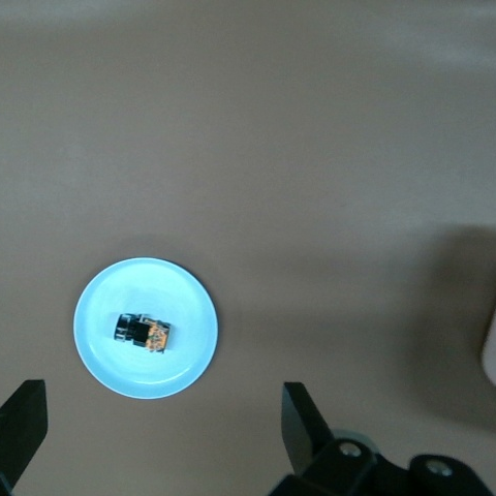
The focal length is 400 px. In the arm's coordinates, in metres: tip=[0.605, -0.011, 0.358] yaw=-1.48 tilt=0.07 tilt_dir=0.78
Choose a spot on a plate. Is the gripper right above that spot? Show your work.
Plate: pixel (186, 300)
Going straight down, the gripper lands at: (193, 290)
Offset right in the image ≈ -0.010 m
Offset up in the image ≈ -0.013 m
Image right, in the arm's axes = (cos(yaw), sin(yaw)) = (cos(-1.48), sin(-1.48)) = (0.091, -0.996)
Image up, in the arm's axes = (-sin(yaw), cos(yaw)) = (0.996, 0.091)
Move = offset right · image right + offset up · image up = -0.010 · (0.091, -0.996) + (-0.013) · (0.996, 0.091) = (-0.014, 0.009) m
Target = tip + move = (0.605, -0.011) + (-0.014, 0.009) = (0.591, -0.002) m
Distance to move = √((-0.014)² + 0.009²) = 0.017 m
Lined up (within 0.02 m)? 0.017 < 0.02, so yes
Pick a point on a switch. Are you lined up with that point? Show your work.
Switch: pixel (143, 334)
Going straight down, the gripper lands at: (193, 290)
Offset right in the image ≈ -0.064 m
Offset up in the image ≈ -0.052 m
Image right, in the arm's axes = (cos(yaw), sin(yaw)) = (cos(-1.48), sin(-1.48)) = (0.091, -0.996)
Image up, in the arm's axes = (-sin(yaw), cos(yaw)) = (0.996, 0.091)
Move = offset right · image right + offset up · image up = -0.064 · (0.091, -0.996) + (-0.052) · (0.996, 0.091) = (-0.058, 0.059) m
Target = tip + move = (0.605, -0.011) + (-0.058, 0.059) = (0.547, 0.048) m
Distance to move = √((-0.058)² + 0.059²) = 0.083 m
Lined up (within 0.02 m)? 0.083 ≥ 0.02, so no
